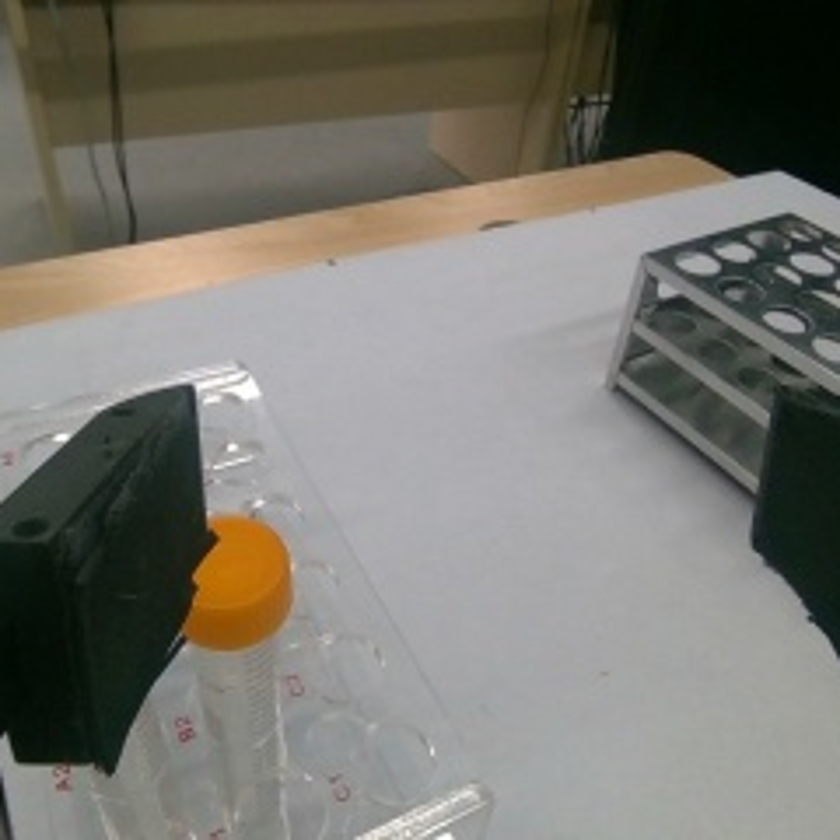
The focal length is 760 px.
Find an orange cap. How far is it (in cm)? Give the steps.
Location: (246, 589)
Endpoints: (231, 649), (257, 522)
Size in pixels = √((257 − 231)² + (649 − 522)²) = 130 px
True size ≈ 2.1 cm
Distance from the camera = focal length × true size / size in pixels = 760 × 2.1 / 130 = 12.3 cm
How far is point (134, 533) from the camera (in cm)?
7.5
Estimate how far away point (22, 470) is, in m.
0.21
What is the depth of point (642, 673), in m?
0.25
